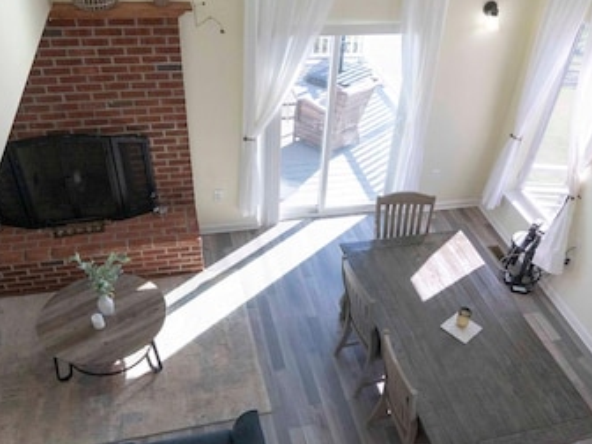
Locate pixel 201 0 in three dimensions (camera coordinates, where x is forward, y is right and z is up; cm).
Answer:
(437, -67, 157)

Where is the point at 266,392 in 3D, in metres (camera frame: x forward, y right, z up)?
(4.10, -0.20, -1.22)

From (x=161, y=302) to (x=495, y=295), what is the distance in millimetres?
2318

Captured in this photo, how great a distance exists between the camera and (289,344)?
4464 millimetres

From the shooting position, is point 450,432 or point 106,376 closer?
point 450,432

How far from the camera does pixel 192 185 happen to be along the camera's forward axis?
5165 mm

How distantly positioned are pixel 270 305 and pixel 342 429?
1.28 m

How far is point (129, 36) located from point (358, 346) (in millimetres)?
2836

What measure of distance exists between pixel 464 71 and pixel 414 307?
248cm

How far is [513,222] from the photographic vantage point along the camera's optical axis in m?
5.48

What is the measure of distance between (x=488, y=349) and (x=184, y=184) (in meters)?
2.94

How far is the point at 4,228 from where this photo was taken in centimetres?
491

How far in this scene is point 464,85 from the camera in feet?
17.2

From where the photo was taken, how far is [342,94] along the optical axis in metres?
5.41

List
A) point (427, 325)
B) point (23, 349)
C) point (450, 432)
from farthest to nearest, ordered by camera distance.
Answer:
point (23, 349)
point (427, 325)
point (450, 432)

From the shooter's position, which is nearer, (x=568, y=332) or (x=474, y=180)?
(x=568, y=332)

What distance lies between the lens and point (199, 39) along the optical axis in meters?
4.53

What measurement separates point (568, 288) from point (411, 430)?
242 centimetres

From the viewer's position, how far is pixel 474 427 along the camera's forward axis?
9.89 ft

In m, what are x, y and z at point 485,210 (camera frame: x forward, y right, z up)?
(5.93, 1.96, 0.11)

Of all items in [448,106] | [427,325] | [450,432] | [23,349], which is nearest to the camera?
[450,432]

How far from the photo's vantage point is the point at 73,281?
16.0 feet

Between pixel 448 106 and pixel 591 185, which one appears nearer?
pixel 591 185
